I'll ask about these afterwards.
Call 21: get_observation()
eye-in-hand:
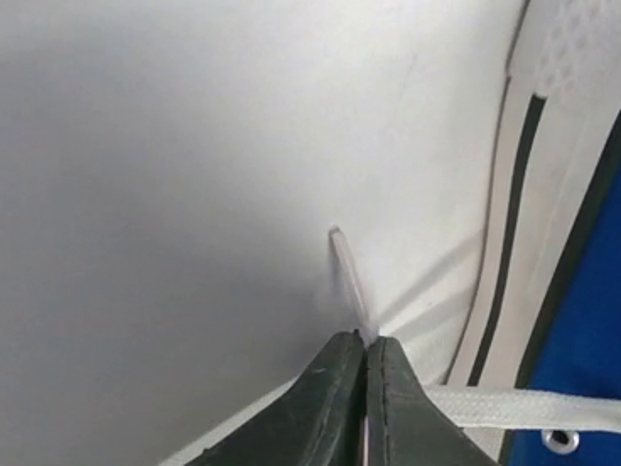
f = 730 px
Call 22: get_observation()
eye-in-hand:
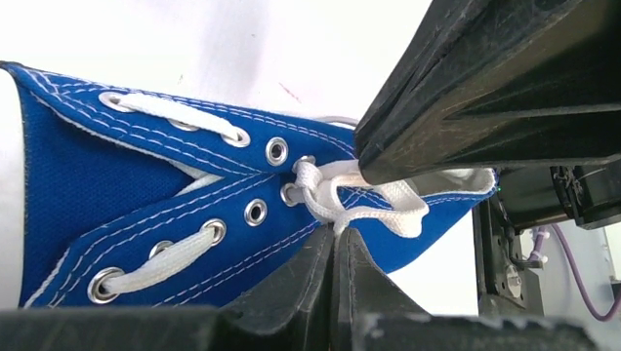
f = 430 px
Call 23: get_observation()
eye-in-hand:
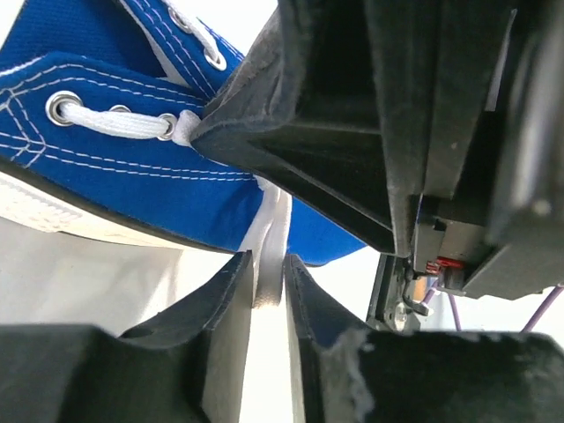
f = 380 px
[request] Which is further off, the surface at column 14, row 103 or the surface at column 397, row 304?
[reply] The surface at column 397, row 304
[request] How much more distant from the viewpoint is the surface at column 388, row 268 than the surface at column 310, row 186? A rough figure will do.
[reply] 0.26 metres
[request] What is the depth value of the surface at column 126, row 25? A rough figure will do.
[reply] 0.11 metres
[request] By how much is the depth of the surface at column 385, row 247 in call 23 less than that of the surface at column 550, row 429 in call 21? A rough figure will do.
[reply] 0.04 metres
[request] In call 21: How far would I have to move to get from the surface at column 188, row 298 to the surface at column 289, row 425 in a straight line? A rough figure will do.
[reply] 0.03 metres
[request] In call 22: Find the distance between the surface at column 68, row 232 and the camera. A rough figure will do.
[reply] 0.11 metres
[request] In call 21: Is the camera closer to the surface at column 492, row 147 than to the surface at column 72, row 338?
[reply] No
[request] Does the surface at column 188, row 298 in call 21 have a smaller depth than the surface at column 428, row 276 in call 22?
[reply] Yes
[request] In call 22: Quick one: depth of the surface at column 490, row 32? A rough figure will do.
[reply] 0.09 metres
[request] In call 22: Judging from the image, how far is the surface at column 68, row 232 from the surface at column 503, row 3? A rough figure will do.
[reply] 0.12 metres
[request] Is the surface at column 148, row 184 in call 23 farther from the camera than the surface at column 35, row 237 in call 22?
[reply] Yes
